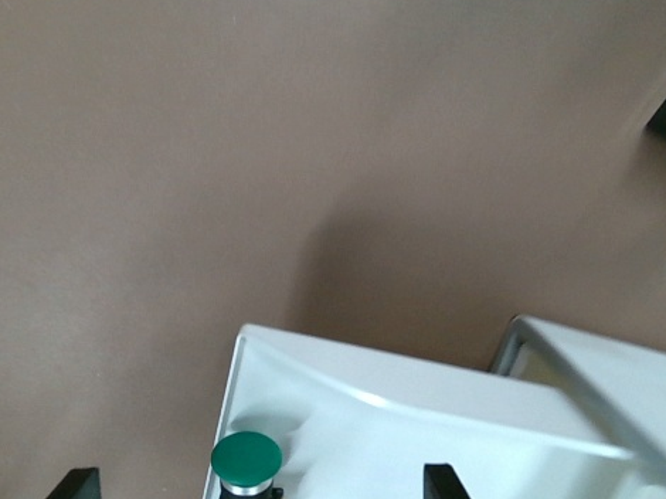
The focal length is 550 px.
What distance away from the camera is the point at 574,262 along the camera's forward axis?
375 mm

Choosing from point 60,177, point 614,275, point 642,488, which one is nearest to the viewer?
point 642,488

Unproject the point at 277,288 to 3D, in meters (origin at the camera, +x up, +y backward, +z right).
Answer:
(-0.027, -0.370, -0.038)

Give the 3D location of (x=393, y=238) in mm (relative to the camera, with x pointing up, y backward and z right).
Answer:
(7, -364, 39)

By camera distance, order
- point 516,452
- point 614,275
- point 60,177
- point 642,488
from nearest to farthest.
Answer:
point 642,488 < point 516,452 < point 60,177 < point 614,275

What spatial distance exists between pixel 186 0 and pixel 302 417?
0.798ft

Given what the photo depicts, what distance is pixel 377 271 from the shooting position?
37.0cm

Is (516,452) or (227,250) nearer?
(516,452)

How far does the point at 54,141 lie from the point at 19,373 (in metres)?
0.171

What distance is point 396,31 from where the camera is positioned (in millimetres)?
326

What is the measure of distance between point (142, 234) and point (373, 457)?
200 millimetres

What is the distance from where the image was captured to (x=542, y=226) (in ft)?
1.203

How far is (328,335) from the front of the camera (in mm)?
382

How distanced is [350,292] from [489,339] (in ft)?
0.344

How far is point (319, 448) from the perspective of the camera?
298mm

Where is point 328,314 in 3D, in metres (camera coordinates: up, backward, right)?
(-0.044, -0.377, -0.004)

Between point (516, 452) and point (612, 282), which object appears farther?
point (612, 282)

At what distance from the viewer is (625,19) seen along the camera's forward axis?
332mm

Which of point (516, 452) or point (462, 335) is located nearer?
point (516, 452)

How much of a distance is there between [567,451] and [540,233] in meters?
0.140

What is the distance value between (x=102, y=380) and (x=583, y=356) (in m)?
0.318

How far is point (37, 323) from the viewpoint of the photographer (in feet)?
1.200

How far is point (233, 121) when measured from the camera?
336 mm
